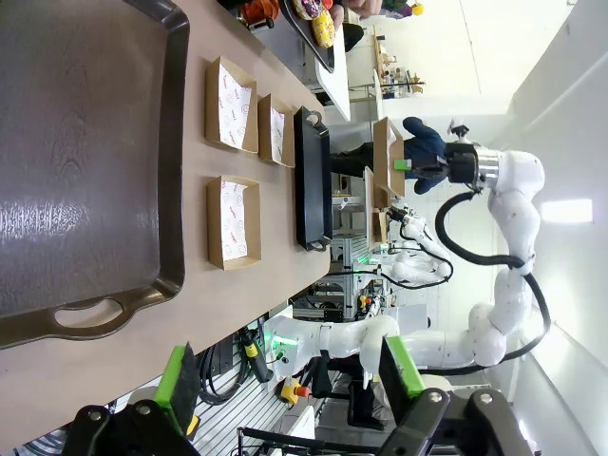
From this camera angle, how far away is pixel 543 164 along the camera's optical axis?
2605 mm

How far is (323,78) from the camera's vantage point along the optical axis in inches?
48.42

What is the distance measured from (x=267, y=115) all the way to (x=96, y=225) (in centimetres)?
45.3

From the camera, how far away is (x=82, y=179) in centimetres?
28.8

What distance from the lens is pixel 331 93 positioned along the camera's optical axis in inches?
52.59

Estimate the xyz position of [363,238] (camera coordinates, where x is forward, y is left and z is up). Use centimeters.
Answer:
(278.8, -49.1, -5.1)

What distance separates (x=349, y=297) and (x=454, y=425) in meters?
2.43

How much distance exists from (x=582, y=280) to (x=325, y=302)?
2023 mm

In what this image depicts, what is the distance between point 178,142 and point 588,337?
272.2cm

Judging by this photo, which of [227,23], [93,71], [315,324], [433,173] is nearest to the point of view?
[93,71]

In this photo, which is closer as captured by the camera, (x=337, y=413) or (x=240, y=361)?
(x=240, y=361)

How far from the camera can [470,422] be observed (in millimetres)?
87

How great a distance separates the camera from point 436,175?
27.60 inches

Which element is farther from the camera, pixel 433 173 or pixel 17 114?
pixel 433 173

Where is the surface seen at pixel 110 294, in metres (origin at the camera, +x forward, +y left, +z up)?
(0.325, 0.206, -0.066)

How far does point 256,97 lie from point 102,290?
477 millimetres

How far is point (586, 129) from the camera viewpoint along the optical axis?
1717 millimetres

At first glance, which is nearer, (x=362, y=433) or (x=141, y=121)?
(x=141, y=121)

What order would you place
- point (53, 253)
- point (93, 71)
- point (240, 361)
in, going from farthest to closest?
point (240, 361)
point (93, 71)
point (53, 253)

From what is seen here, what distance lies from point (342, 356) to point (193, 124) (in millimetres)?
824

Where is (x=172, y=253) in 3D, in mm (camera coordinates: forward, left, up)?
(405, 162, -25)

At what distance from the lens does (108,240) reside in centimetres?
32.4

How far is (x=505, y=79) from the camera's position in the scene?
11.529ft
